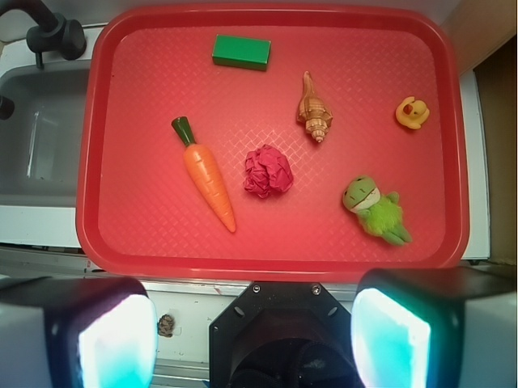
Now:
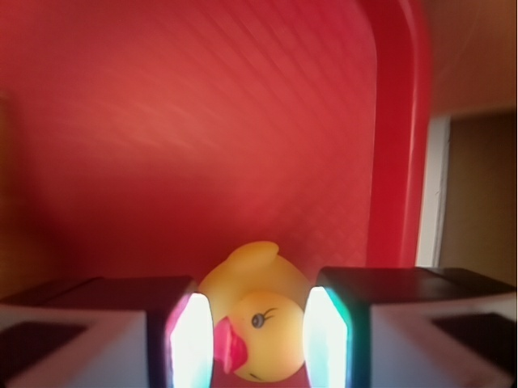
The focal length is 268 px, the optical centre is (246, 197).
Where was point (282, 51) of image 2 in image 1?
[393, 53]
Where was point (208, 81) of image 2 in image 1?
[368, 65]
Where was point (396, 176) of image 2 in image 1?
[448, 94]
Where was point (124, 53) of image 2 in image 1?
[342, 58]
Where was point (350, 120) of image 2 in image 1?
[425, 76]
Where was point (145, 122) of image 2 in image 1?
[349, 78]
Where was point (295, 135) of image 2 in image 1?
[401, 82]
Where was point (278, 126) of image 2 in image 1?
[394, 78]
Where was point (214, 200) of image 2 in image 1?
[373, 103]
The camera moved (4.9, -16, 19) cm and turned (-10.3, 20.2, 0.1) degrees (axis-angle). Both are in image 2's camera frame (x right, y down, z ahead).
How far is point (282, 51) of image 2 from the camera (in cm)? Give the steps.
In image 1: (393, 53)
Lens distortion: too large to triangulate
Estimated depth ≈ 11.0 cm
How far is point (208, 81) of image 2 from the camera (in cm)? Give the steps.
In image 1: (368, 65)
Lens distortion: too large to triangulate
Estimated depth ≈ 10.2 cm
